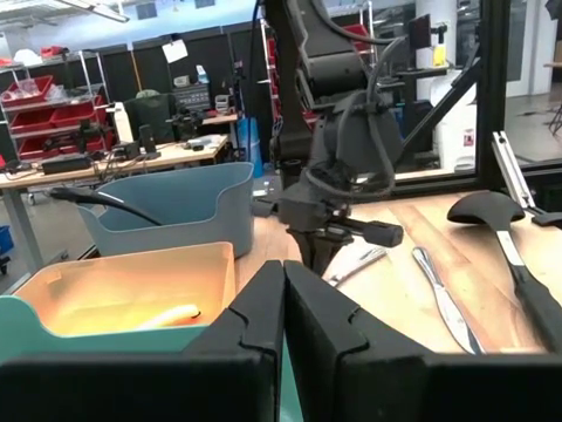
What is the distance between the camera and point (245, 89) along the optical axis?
4474 millimetres

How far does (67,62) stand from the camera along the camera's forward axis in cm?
422.7

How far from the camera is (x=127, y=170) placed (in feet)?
7.008

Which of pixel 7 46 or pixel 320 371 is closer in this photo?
pixel 320 371

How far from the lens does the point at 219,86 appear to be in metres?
4.440

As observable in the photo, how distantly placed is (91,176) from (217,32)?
9.439ft

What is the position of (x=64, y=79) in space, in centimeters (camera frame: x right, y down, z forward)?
(-257.4, -157.1, 429.8)

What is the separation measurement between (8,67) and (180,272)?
510.1 cm

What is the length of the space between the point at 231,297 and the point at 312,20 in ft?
1.142

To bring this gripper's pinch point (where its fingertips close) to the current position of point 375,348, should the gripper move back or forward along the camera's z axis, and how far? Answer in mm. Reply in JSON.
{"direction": "back", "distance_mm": 50}

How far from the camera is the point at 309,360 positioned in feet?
0.247

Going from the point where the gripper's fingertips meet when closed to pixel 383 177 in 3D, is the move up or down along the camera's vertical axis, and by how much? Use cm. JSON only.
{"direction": "up", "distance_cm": 5.2}

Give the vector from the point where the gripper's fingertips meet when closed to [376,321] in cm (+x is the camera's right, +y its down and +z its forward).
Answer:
(1.6, 0.0, -4.0)

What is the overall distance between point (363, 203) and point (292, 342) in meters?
0.712

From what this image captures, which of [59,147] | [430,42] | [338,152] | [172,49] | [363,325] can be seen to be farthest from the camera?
[172,49]

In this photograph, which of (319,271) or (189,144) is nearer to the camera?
(319,271)

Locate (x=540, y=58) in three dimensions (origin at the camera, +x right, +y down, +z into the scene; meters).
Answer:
(3.133, -1.856, 4.865)

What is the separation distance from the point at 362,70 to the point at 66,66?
4870 mm

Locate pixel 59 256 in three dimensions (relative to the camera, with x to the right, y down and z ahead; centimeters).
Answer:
(-178.0, 36.1, 288.4)

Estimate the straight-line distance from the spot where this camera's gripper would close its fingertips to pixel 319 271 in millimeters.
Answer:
362

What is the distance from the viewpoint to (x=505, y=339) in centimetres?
36.8

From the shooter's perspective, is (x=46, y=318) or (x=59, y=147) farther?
(x=59, y=147)

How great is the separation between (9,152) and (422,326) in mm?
5367

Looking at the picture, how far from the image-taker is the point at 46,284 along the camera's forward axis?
0.465 meters

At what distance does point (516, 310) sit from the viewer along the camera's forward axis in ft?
1.339

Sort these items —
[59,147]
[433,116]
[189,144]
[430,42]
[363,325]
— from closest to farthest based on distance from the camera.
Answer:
[363,325]
[433,116]
[189,144]
[59,147]
[430,42]

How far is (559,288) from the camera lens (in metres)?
0.435
